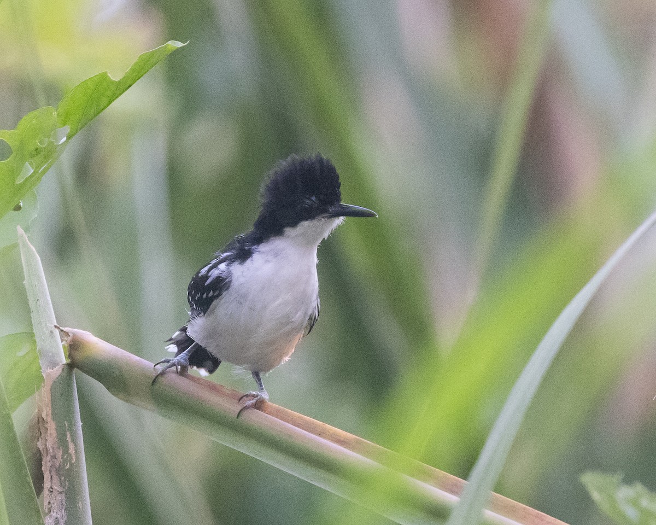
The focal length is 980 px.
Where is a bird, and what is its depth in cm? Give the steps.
Pixel: (265, 278)
Opposite edges: (210, 372), (330, 161)
Span in the image = √((330 − 210)² + (372 − 161)²) = 243 px
Actual span ≈ 8.5 cm
Distance from the camera = focal length × actual span / span in the image = 980 × 8.5 / 243 = 34.3 cm
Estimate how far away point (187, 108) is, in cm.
34.4
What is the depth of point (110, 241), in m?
0.33
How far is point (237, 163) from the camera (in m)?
0.33
